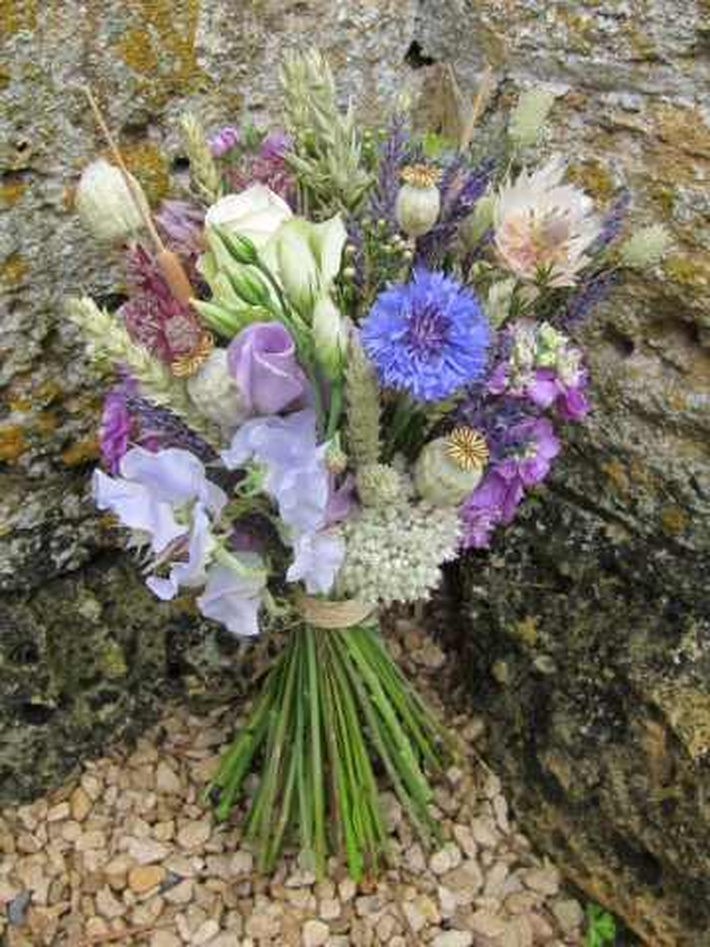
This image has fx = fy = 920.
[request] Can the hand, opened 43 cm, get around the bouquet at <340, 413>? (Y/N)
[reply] Y
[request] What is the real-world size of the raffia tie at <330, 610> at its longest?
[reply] 3.6 cm
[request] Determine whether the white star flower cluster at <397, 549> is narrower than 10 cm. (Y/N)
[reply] Y
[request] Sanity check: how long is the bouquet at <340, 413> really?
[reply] 33.4 cm
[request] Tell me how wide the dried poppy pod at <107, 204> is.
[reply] 3.5 cm
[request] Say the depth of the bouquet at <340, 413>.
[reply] 40.6 cm
